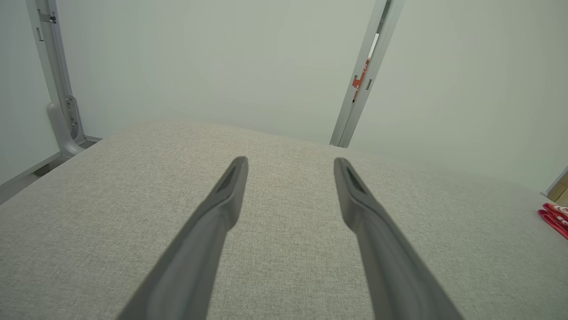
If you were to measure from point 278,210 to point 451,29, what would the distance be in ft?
2.55

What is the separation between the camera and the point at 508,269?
0.865 feet

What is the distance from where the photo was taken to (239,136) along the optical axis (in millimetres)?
448

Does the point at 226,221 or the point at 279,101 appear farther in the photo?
the point at 279,101

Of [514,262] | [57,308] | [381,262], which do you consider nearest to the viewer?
[381,262]

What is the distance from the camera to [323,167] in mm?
392

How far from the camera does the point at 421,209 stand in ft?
1.09

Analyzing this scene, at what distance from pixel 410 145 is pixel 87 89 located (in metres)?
1.23

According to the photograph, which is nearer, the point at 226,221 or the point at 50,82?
the point at 226,221

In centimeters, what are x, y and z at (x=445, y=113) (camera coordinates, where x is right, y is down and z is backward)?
(58.1, -13.9, -76.0)

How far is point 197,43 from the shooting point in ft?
2.24

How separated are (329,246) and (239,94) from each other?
0.63 meters

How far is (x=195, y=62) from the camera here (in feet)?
2.33

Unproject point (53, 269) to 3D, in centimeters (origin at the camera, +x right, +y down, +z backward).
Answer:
(-20.0, 10.2, -17.5)

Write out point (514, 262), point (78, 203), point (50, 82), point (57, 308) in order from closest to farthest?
1. point (57, 308)
2. point (78, 203)
3. point (514, 262)
4. point (50, 82)

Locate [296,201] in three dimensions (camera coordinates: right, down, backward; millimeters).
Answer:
(17, 68, -297)

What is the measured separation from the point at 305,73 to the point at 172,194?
23.00 inches

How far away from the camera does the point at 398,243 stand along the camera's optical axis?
0.212 feet

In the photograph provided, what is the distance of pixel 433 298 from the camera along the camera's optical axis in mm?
52

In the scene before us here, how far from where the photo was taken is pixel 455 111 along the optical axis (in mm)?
757

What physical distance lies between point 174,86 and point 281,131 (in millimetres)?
408

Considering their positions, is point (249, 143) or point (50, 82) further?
point (50, 82)

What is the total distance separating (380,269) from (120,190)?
12.07 inches
